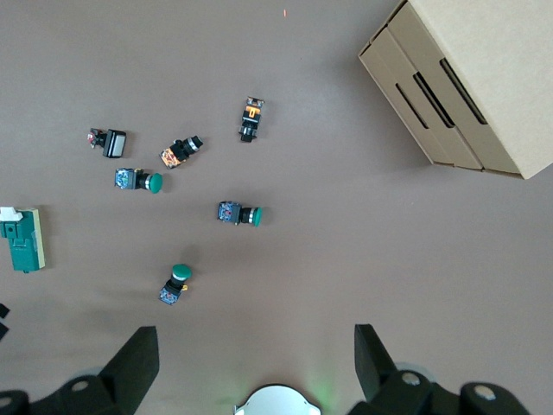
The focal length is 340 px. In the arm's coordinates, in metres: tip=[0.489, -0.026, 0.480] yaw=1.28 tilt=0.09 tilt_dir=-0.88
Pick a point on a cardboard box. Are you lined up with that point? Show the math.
Cardboard box: at (463, 71)
Going straight down, the gripper lands at: (282, 192)
Error right in the picture ~ 0.202 m
Error up in the picture ~ 0.166 m
Picture right, in the arm's axes = (cos(yaw), sin(yaw)) = (cos(1.28), sin(1.28)) = (0.287, 0.958)
Picture up, in the arm's axes = (-sin(yaw), cos(yaw)) = (-0.958, 0.287)
Move = error right * picture right + error up * picture up = 0.202 * (0.287, 0.958) + 0.166 * (-0.958, 0.287) = (-0.101, 0.241) m
Goal = tip + move = (0.489, -0.026) + (-0.101, 0.241) = (0.388, 0.215) m
Distance to move = sqrt((-0.101)**2 + 0.241**2) = 0.261 m
Lined up (within 0.02 m)? 0.261 >= 0.02, so no
